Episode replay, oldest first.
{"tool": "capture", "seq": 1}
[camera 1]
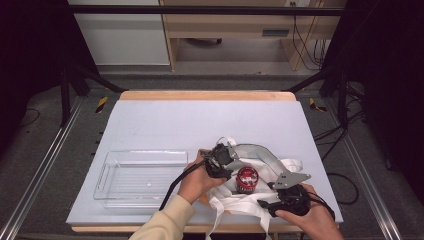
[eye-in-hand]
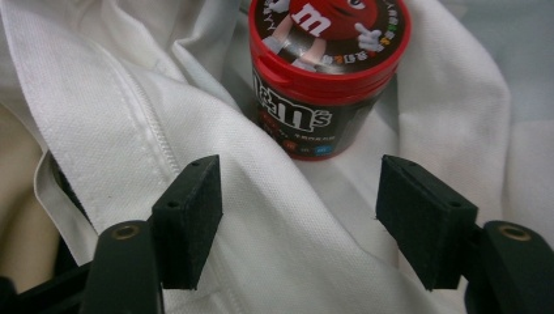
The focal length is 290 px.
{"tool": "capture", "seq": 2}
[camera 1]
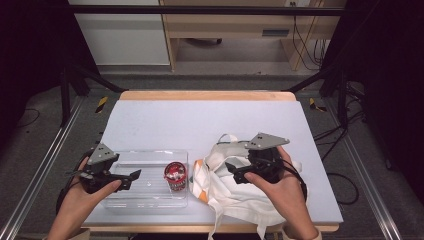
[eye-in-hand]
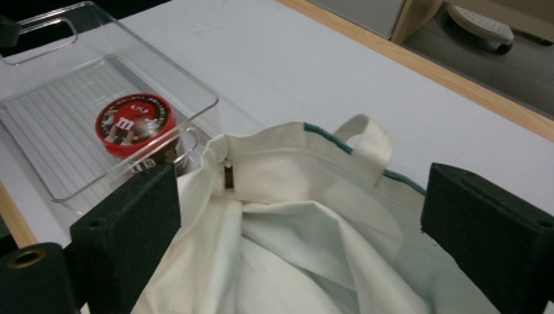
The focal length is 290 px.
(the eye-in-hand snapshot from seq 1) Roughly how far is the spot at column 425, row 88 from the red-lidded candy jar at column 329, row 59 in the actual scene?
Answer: 69 millimeters
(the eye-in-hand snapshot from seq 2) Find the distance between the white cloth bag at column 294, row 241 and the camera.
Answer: 252 millimeters
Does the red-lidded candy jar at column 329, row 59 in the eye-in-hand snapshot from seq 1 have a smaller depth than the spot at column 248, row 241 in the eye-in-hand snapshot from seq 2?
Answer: yes
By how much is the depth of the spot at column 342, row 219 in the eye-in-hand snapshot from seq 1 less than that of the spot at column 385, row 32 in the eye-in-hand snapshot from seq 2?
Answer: 1293 millimeters
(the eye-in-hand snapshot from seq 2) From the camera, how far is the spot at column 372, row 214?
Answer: 218 millimeters
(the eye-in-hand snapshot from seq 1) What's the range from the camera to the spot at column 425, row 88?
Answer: 141 millimeters
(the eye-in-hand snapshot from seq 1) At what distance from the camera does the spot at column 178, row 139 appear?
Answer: 112 millimeters
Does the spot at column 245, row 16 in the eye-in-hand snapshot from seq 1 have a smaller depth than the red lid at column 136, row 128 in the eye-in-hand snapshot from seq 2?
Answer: yes
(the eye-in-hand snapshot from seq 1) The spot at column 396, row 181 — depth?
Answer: 86 millimeters
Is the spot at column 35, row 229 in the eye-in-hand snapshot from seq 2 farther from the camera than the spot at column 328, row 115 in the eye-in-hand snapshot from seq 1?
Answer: yes
